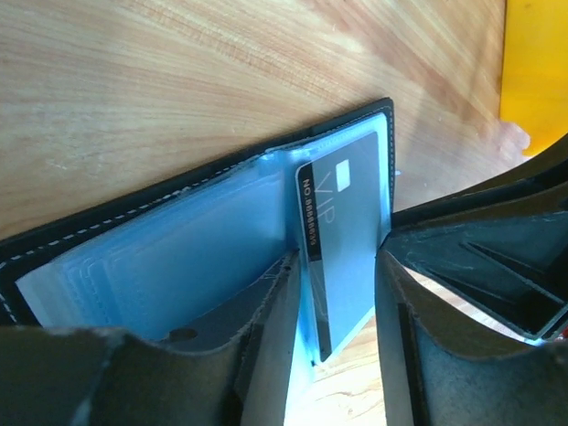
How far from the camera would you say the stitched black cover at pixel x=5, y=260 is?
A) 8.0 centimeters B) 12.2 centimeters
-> A
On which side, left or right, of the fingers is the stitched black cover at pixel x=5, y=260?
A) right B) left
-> B
